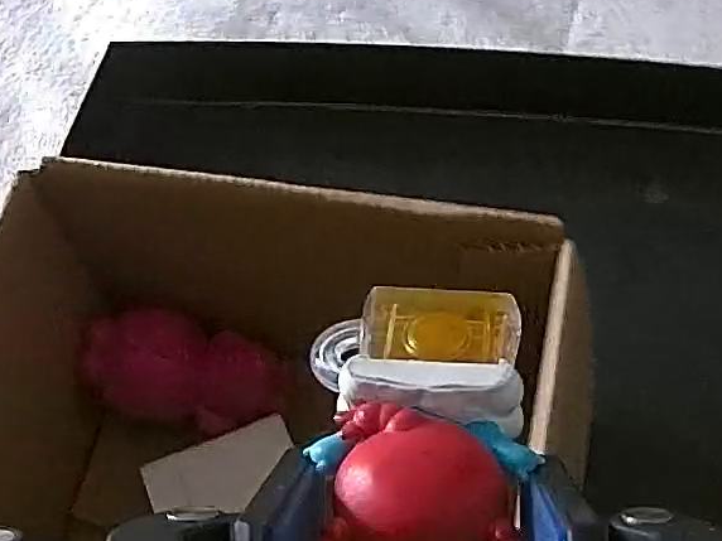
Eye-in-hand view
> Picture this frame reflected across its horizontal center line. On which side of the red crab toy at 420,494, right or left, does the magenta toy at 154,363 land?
left
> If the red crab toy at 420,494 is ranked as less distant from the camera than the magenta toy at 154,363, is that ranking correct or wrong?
correct
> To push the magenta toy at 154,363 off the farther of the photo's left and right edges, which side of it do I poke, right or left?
left
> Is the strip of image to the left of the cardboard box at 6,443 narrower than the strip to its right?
yes
